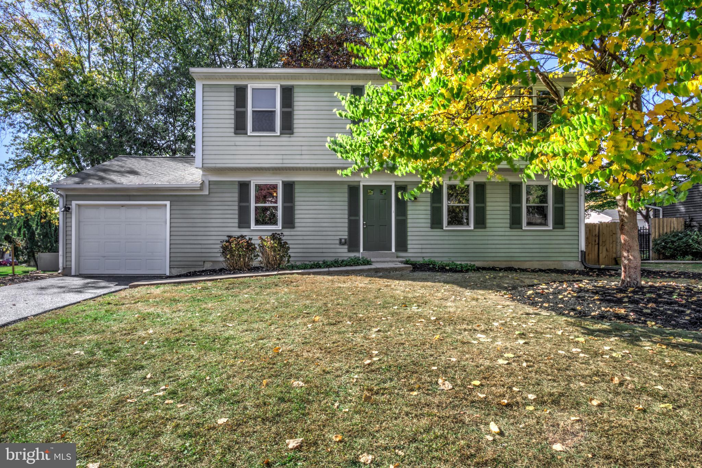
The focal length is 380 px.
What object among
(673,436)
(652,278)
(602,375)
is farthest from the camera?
(652,278)

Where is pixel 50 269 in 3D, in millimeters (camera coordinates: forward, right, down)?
(13555, -10829, 1280)

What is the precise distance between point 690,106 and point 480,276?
5860 millimetres

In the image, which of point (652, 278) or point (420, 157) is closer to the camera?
point (420, 157)

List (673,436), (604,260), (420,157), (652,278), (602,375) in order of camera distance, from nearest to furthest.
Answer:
(673,436)
(602,375)
(420,157)
(652,278)
(604,260)

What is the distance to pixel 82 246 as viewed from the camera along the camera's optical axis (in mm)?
11156

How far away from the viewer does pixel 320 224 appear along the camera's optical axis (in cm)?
1139

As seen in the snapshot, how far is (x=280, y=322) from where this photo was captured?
4.75m

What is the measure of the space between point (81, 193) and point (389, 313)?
34.6 feet

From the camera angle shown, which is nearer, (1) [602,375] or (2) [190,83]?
(1) [602,375]

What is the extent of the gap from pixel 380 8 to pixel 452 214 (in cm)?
770

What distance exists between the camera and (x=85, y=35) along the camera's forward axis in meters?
18.5

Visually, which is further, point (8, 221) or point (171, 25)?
point (8, 221)

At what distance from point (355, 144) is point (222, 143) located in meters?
6.39

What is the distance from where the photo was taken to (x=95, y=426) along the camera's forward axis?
2.50 m

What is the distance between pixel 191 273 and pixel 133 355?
23.5 ft

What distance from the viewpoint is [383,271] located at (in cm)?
962

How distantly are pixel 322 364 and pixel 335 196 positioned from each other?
8.33m

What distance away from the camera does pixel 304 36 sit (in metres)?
19.0

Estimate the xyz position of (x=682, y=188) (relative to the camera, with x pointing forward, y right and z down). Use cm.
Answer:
(359, 318, -44)

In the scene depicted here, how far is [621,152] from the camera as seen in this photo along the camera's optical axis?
147 inches

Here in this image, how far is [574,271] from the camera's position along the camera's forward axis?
10766 mm

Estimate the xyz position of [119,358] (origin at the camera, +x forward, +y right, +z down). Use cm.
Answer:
(363, -224, 120)
